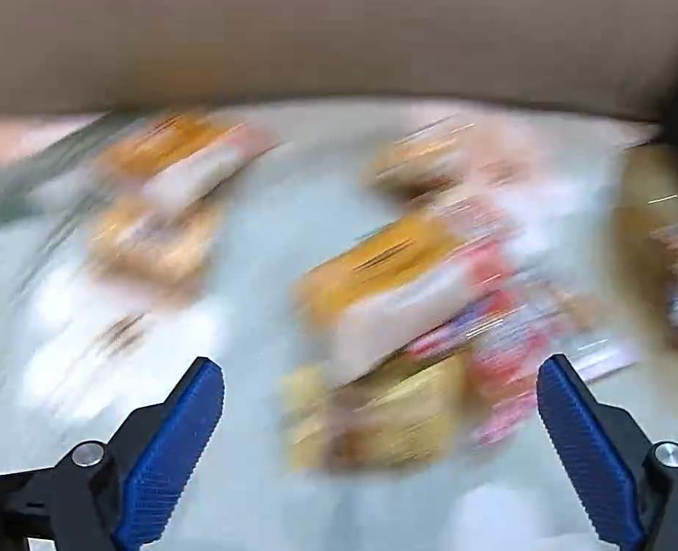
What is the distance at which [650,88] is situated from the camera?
0.51 meters

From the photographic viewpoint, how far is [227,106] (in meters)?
0.37

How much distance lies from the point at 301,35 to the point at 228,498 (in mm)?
337

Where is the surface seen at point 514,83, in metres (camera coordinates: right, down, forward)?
(0.193, -0.212, 0.449)

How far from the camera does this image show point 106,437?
228mm

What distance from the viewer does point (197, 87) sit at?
1.132 feet

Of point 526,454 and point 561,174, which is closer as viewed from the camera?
point 526,454

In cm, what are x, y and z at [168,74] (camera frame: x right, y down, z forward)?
(-14.1, -15.8, 32.4)

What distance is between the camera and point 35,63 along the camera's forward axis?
27.0cm

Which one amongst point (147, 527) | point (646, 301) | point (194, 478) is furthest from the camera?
point (646, 301)

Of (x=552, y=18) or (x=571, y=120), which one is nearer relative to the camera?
(x=552, y=18)

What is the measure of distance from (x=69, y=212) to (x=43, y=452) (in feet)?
0.56

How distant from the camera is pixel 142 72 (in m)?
0.31

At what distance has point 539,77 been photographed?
449mm

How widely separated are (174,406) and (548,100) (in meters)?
0.54

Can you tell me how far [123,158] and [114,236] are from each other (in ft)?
0.18

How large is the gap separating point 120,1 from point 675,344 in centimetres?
57.0

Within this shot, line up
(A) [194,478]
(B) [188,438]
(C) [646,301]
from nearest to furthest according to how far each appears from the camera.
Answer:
1. (B) [188,438]
2. (A) [194,478]
3. (C) [646,301]

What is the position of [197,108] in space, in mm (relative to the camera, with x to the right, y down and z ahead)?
(-124, -141, 362)

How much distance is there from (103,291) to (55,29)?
201 millimetres

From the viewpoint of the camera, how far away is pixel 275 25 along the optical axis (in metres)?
0.32

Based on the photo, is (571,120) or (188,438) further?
(571,120)

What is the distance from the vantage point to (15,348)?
23.8 centimetres
